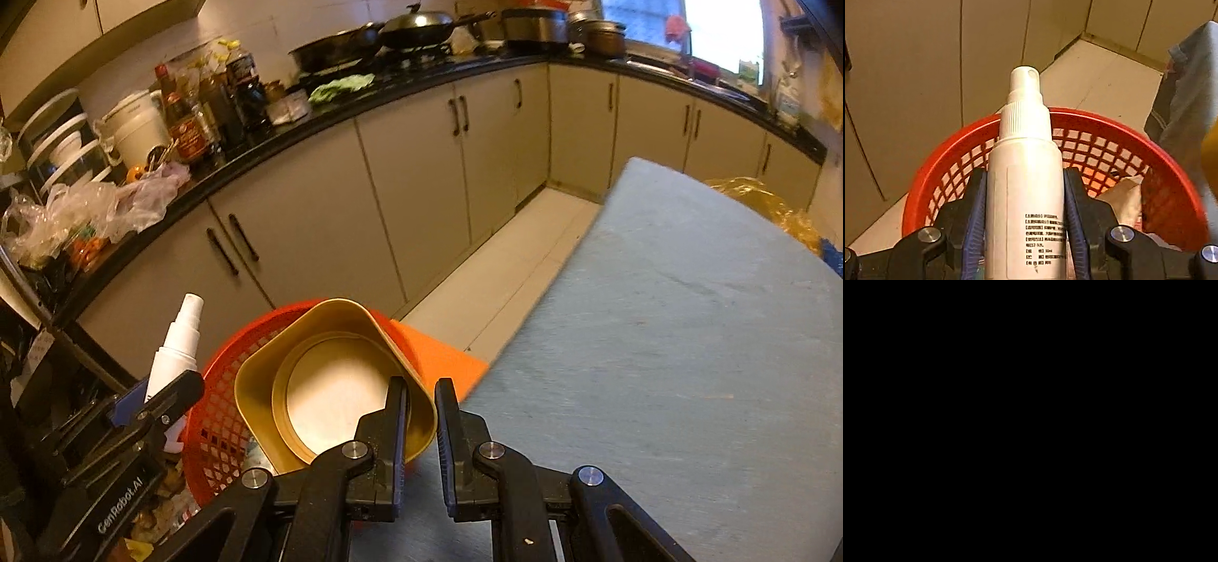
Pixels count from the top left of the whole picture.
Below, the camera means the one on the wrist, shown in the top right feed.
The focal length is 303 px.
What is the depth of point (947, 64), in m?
0.85
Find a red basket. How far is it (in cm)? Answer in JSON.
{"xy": [950, 189], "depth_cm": 22.2}
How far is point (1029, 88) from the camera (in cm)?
13.8
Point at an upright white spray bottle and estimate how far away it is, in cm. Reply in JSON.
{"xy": [1027, 204], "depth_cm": 9.7}
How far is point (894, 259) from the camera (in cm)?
6.5
